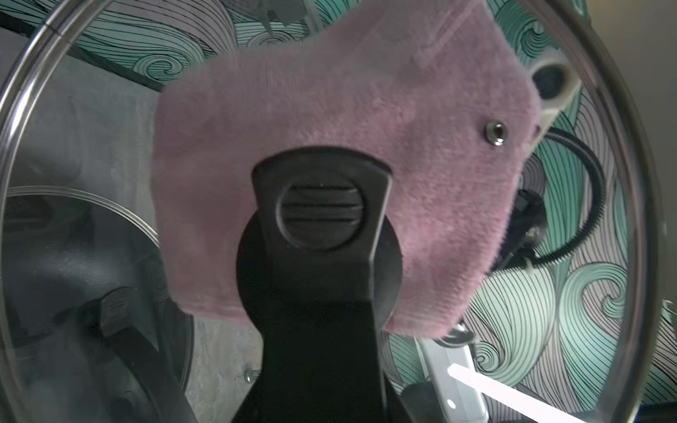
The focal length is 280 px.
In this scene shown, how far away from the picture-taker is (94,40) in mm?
487

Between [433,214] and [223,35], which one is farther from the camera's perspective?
[223,35]

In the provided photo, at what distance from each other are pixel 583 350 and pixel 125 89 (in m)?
1.15

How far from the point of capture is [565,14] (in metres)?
0.13

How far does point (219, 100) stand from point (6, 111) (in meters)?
0.09

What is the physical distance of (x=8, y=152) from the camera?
11.7cm

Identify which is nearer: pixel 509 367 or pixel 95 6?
pixel 95 6

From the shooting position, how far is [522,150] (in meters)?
0.13

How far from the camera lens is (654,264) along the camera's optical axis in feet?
0.45

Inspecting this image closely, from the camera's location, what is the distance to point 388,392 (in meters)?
0.08

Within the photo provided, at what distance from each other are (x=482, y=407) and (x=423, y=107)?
0.40 meters

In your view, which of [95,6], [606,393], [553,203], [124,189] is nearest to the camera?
[95,6]

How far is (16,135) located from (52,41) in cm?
4.2

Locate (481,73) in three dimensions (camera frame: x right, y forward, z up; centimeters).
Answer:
(6.1, 12.8, 5.6)

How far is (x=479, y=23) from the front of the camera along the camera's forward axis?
0.13m

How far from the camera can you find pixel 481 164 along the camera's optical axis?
0.411ft

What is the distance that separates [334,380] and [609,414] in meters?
0.15

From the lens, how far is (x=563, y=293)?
0.70 metres

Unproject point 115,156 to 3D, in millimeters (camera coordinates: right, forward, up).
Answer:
(-390, 475, 89)

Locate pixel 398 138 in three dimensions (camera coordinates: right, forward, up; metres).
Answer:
(0.025, 0.125, 0.029)

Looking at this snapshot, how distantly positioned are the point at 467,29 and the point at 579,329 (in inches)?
32.93

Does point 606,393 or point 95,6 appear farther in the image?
point 606,393

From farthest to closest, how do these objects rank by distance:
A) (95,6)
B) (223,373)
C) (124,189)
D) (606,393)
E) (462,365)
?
(223,373) → (124,189) → (462,365) → (606,393) → (95,6)
